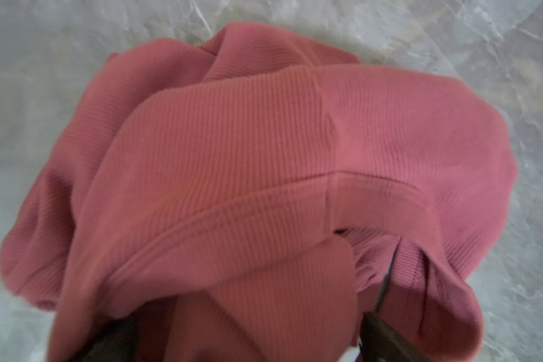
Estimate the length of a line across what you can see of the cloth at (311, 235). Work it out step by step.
Real size ≈ 21.7 cm
Edge pixels: (36, 179), (473, 269)
Apparent size = sqrt((473 - 36)^2 + (269 - 179)^2) = 446 px
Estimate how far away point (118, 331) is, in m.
0.07
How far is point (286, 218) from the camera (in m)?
0.07
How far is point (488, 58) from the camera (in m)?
0.17
